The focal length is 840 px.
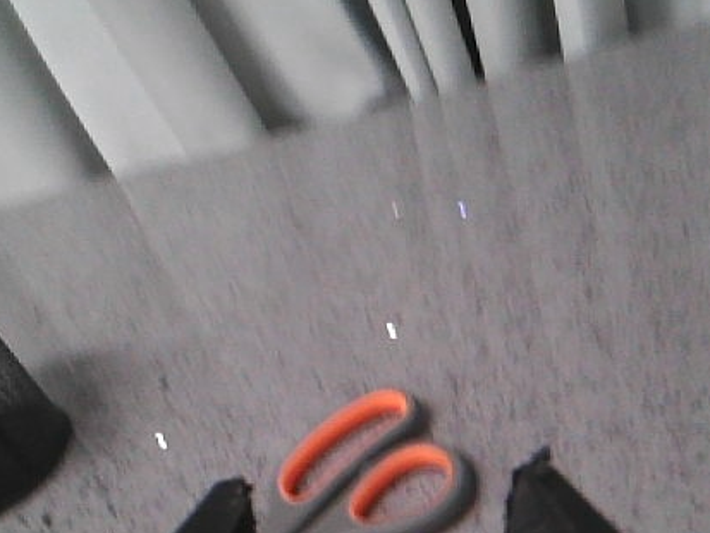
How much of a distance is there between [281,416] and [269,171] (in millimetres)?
249

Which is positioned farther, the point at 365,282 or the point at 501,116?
the point at 501,116

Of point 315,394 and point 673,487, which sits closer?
point 673,487

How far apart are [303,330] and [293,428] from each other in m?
0.07

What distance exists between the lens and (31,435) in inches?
15.85

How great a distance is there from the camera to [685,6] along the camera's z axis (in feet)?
1.98

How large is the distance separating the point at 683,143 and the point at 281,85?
329mm

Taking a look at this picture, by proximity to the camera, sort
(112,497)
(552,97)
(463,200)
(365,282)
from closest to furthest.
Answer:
(112,497)
(365,282)
(463,200)
(552,97)

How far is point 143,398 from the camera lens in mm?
429

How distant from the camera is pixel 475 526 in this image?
0.991ft

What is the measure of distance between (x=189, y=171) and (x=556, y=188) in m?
0.29

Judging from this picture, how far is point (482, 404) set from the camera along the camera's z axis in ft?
1.15

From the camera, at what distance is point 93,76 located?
0.63m

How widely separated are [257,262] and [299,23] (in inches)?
8.90

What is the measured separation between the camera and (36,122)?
66.6 centimetres

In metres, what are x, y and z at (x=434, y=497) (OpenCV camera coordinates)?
(0.030, 0.088, 0.317)

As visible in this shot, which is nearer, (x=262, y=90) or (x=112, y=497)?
(x=112, y=497)

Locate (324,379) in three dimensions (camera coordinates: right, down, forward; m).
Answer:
(-0.015, 0.053, 0.395)

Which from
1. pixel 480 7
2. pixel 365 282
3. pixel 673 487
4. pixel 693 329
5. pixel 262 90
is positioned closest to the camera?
pixel 673 487

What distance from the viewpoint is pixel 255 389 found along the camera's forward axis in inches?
15.98

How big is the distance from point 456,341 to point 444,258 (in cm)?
6.8

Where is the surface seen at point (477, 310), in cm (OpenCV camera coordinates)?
(5.8, 2.1, 40.0)

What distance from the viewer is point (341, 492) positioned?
1.067ft
